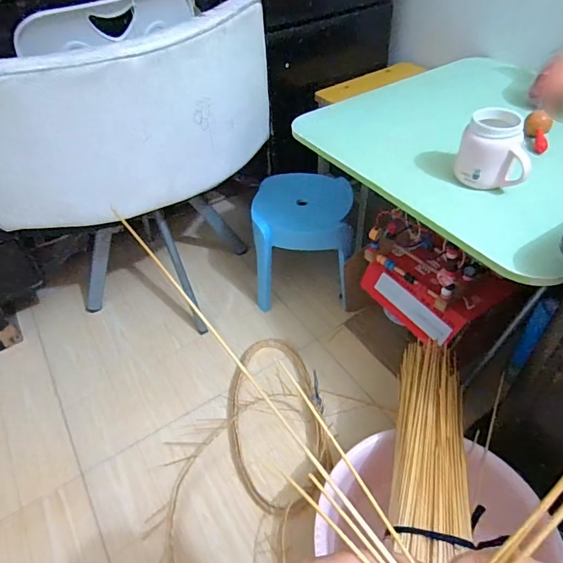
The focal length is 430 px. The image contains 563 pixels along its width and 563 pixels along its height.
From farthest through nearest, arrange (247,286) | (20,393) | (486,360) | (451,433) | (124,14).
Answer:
(247,286) > (20,393) > (486,360) > (124,14) > (451,433)

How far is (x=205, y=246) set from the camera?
1324mm

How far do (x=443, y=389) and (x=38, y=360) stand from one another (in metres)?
0.916

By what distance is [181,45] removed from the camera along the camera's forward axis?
2.351 feet

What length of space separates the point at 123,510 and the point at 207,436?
0.649ft

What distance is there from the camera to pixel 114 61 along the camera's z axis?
2.204 ft

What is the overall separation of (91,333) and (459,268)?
89.3cm

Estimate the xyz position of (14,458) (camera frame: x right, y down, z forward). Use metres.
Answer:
(-0.533, 0.354, 0.865)

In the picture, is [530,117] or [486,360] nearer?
[530,117]

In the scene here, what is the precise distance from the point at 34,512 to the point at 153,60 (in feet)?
2.714

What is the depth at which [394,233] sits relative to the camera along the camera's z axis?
3.180ft

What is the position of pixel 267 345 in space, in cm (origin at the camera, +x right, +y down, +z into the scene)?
(-3.4, 15.2, 103.8)

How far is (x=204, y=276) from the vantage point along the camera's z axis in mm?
1220

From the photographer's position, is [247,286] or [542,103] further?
[247,286]

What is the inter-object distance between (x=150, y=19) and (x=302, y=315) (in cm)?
71.6

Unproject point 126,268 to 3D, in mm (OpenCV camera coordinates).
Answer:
(-453, -40, 1271)

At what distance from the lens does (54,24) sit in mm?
719

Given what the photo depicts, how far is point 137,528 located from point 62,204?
2.018ft

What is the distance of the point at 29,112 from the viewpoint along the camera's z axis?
2.251ft

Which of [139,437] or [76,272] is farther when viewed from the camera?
[76,272]

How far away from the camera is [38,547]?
760 mm

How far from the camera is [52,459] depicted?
0.862m

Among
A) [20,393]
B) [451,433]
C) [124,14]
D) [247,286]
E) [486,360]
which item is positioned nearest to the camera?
[451,433]
